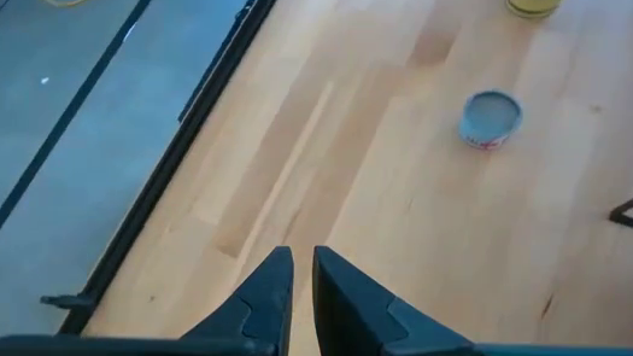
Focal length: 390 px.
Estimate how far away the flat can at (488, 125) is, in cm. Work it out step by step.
Real span ~ 7.3 cm
Opposite edges: (482, 147), (498, 91)
Apparent span = sqrt((498 - 482)**2 + (147 - 91)**2) = 58 px
Depth = focal length * real span / apparent span = 390 * 7.3 / 58 = 49.1 cm
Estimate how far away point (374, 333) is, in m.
0.061
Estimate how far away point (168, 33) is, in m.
1.964
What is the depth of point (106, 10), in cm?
214.9
